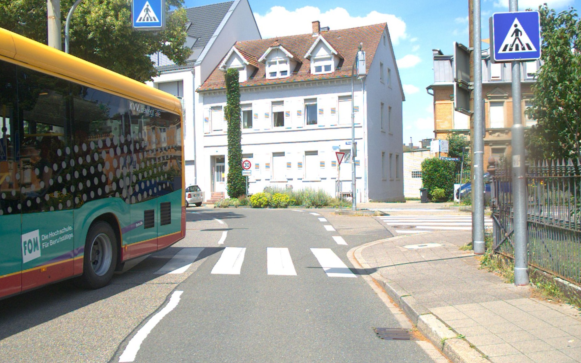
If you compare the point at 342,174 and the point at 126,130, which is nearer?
the point at 126,130

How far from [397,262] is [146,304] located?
5.17 m

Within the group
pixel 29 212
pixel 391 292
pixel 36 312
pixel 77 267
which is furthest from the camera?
pixel 391 292

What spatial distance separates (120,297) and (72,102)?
2.65 m

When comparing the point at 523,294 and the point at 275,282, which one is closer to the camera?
the point at 523,294

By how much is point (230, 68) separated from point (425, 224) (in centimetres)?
2710

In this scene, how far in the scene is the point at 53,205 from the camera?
6.51 meters

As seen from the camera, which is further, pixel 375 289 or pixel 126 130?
pixel 126 130

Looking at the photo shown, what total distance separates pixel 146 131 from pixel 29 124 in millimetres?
2426

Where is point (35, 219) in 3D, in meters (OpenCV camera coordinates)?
(-2.95, 0.42, 6.15)

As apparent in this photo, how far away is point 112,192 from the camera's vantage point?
7.83 m

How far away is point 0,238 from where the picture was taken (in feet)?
18.2

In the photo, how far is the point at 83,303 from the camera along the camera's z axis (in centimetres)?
680

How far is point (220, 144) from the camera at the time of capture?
1613 inches

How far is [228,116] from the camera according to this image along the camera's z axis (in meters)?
34.9

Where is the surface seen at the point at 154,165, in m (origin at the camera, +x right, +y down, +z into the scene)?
(-2.55, -0.28, 9.96)

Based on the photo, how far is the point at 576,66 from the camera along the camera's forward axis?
29.0 ft

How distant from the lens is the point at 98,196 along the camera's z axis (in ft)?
24.7

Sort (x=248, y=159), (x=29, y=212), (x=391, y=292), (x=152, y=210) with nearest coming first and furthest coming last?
(x=29, y=212), (x=391, y=292), (x=152, y=210), (x=248, y=159)

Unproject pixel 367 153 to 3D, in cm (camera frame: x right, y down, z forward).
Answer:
(528, -187, 3672)

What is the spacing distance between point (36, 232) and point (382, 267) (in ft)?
19.6

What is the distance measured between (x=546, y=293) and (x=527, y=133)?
5.10 metres

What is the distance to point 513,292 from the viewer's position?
259 inches
